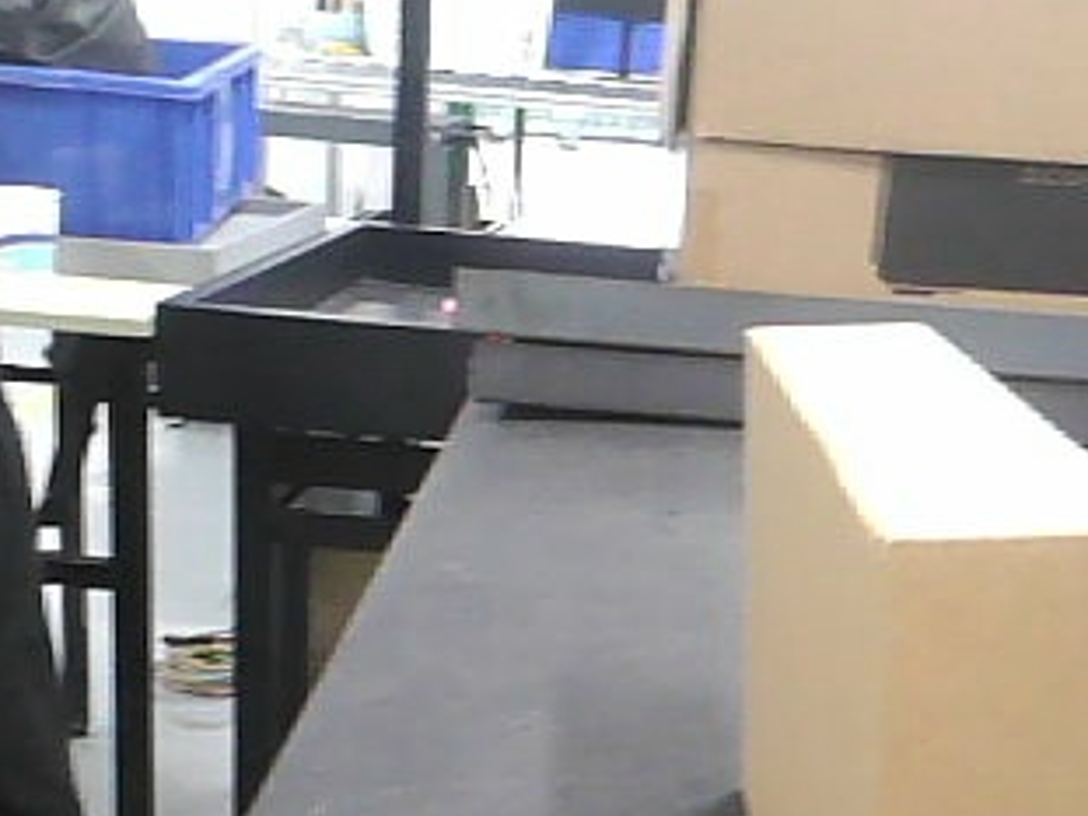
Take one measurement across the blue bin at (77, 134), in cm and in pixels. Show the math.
Actual size ≈ 15.6 cm
Edges: (76, 232), (79, 70)
Apparent size = sqrt((79 - 76)^2 + (232 - 70)^2) = 162 px
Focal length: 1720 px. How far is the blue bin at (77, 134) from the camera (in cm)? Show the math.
Distance = focal length * actual size / apparent size = 1720 * 15.6 / 162 = 165.6 cm
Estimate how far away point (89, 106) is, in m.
1.70
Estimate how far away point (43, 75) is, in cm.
169.0
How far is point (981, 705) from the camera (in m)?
0.33
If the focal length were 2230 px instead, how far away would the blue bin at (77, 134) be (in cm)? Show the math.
Distance = focal length * actual size / apparent size = 2230 * 15.6 / 162 = 214.7 cm
